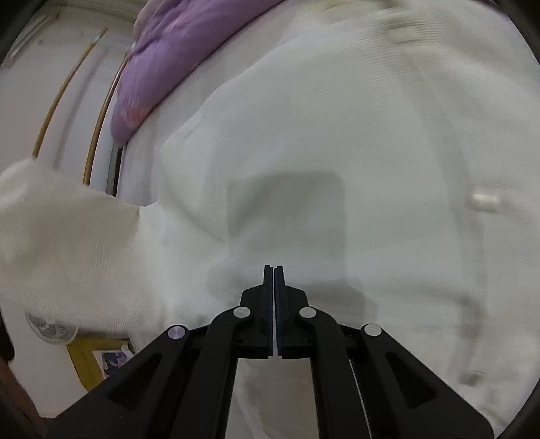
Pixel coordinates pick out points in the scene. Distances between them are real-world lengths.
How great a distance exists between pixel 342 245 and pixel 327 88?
0.512ft

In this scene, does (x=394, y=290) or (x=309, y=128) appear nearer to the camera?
(x=394, y=290)

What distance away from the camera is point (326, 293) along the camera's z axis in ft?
0.583

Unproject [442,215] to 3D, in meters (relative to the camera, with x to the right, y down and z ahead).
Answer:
(0.136, -0.005, 0.121)

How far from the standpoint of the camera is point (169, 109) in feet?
1.470

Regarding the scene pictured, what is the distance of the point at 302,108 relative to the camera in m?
0.194

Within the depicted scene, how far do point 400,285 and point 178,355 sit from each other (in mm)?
162

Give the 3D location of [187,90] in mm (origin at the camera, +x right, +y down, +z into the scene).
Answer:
(-188, -311, 398)

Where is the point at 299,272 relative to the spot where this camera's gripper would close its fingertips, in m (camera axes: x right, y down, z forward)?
(0.029, 0.010, 0.065)

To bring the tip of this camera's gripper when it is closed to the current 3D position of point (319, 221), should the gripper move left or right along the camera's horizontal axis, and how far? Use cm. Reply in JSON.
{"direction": "right", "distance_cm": 4.6}

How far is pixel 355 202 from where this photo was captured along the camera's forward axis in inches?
6.55

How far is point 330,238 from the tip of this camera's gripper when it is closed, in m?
0.078

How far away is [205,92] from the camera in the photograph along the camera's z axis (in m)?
0.348

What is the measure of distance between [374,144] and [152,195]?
473 mm

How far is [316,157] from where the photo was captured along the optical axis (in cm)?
18.9

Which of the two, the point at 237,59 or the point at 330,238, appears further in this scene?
the point at 237,59

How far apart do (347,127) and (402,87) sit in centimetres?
6.9

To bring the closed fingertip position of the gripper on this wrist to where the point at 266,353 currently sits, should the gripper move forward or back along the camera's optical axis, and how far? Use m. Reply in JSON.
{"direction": "back", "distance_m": 0.061}

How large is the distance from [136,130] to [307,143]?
0.674m

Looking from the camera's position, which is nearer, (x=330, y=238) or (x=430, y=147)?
(x=430, y=147)

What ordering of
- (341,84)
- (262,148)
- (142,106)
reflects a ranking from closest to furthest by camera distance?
(341,84), (262,148), (142,106)

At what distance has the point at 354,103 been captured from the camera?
162mm

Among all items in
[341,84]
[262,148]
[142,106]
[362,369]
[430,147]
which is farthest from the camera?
[142,106]

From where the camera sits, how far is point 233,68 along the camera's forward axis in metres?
0.302

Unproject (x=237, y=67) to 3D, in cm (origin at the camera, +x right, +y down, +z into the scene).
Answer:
(-5.4, -27.3, 29.4)

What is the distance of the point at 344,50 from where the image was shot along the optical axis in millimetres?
159

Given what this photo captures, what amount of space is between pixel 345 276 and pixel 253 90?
0.233 metres
